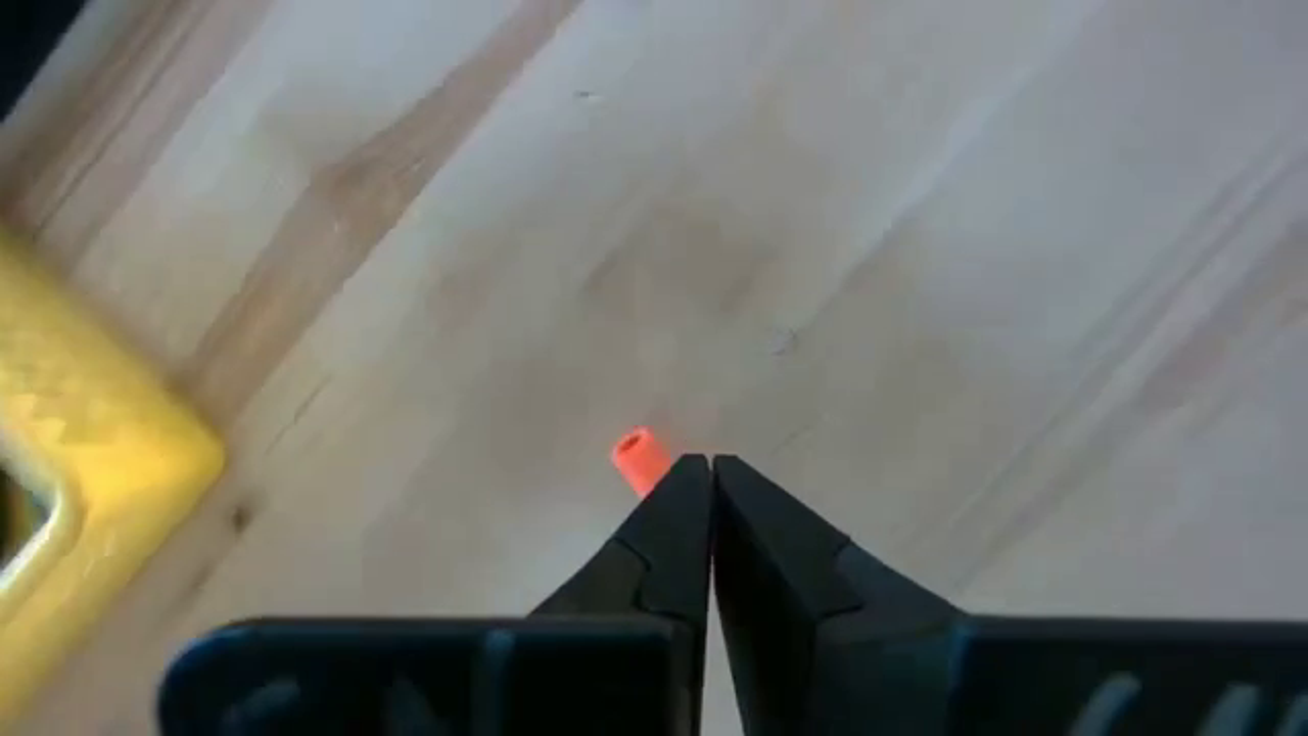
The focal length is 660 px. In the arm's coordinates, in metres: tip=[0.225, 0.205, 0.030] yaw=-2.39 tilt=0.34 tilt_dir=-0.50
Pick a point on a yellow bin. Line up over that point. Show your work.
Yellow bin: at (84, 481)
Going straight down, the gripper lands at: (724, 451)
Gap right in the image ≈ -0.139 m
Gap up in the image ≈ -0.005 m
Image right, in the arm's axes = (cos(yaw), sin(yaw)) = (cos(-2.39), sin(-2.39)) = (-0.731, -0.683)
Image up, in the arm's axes = (-sin(yaw), cos(yaw)) = (0.683, -0.731)
Move = gap right × image right + gap up × image up = -0.139 × (-0.731, -0.683) + (-0.005) × (0.683, -0.731) = (0.098, 0.099) m
New position = tip + move = (0.225, 0.205) + (0.098, 0.099) = (0.323, 0.304) m
Length of the move = √(0.098² + 0.099²) = 0.139 m
Lined up before the move (within 0.02 m)? 0.139 ≥ 0.02, so no
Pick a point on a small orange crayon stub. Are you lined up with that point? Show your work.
Small orange crayon stub: at (636, 458)
Going straight down, the gripper lands at: (724, 451)
Gap right in the image ≈ -0.020 m
Gap up in the image ≈ -0.002 m
Image right, in the arm's axes = (cos(yaw), sin(yaw)) = (cos(-2.39), sin(-2.39)) = (-0.731, -0.683)
Image up, in the arm's axes = (-sin(yaw), cos(yaw)) = (0.683, -0.731)
Move = gap right × image right + gap up × image up = -0.020 × (-0.731, -0.683) + (-0.002) × (0.683, -0.731) = (0.013, 0.015) m
New position = tip + move = (0.225, 0.205) + (0.013, 0.015) = (0.238, 0.220) m
Length of the move = √(0.013² + 0.015²) = 0.01985 m
Lined up (within 0.02 m)? 0.01985 < 0.02, so yes
